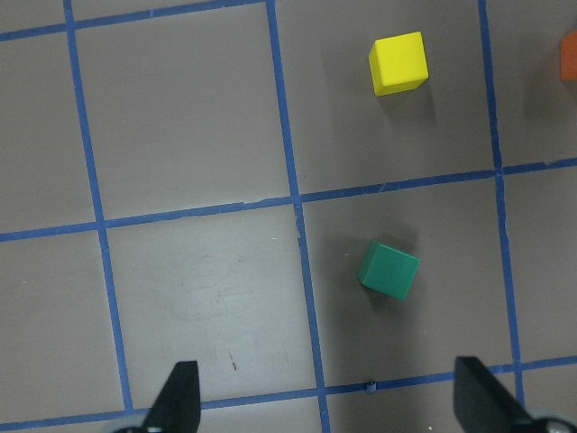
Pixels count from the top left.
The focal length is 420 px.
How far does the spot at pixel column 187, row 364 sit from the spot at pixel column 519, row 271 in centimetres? approximately 47.2 cm
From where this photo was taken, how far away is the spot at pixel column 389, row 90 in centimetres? approximately 46.8 cm
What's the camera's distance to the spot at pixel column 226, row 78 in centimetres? approximately 49.2 cm
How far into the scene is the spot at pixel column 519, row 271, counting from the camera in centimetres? approximately 49.9 cm
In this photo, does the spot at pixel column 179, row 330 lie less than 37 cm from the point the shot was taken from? no
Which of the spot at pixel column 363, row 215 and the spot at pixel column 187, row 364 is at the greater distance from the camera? the spot at pixel column 363, row 215
